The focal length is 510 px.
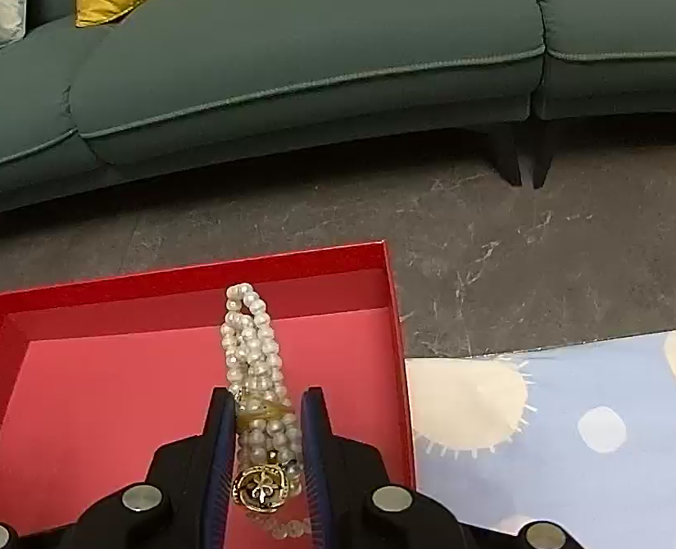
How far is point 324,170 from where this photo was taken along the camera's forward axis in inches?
38.35

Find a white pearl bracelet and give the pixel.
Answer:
[253, 345]

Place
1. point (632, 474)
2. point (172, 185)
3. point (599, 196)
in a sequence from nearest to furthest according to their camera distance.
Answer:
point (632, 474)
point (599, 196)
point (172, 185)

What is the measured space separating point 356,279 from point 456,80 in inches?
19.08

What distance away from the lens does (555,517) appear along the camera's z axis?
0.179 meters

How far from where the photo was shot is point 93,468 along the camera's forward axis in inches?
8.77

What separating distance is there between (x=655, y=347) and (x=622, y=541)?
0.327ft

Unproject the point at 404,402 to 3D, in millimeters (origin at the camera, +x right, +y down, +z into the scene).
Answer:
(25, 46, 178)

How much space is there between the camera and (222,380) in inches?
9.83

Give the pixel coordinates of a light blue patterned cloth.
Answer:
(675, 435)

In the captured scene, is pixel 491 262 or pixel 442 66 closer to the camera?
pixel 442 66

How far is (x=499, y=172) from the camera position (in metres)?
0.891

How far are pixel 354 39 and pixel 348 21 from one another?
0.030 meters

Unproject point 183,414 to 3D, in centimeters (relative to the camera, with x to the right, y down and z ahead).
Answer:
(-7.7, 7.1, 24.0)

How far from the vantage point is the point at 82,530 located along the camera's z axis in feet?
0.211

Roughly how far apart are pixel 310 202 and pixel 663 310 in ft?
2.093

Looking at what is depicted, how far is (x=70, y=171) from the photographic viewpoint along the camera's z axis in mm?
734

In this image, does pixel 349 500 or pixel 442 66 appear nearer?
pixel 349 500

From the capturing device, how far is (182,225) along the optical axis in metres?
0.938
